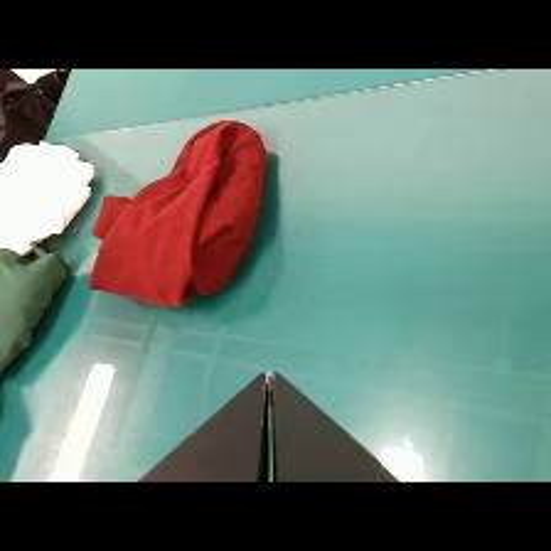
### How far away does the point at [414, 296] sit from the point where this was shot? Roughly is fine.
The camera is 52 centimeters from the point at [414, 296].

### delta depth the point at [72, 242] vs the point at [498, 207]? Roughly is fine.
Around 34 centimeters, I think.

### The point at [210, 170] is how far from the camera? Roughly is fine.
I'd say 58 centimeters.

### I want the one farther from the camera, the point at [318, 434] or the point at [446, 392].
The point at [446, 392], it's more distant.

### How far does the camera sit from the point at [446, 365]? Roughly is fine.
About 48 centimeters from the camera.

